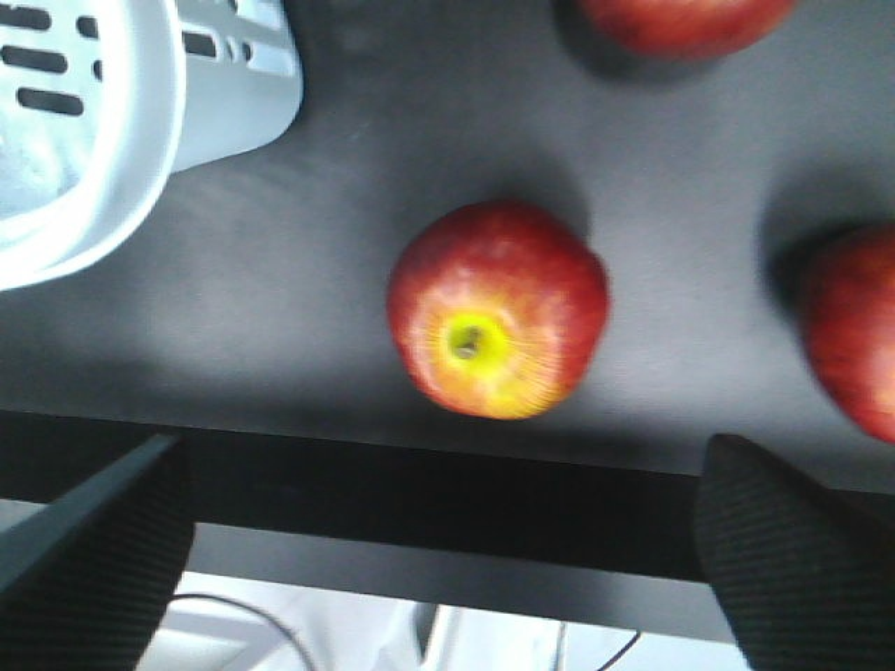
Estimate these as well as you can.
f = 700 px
the red apple @ (498, 297) width: 7 centimeters.
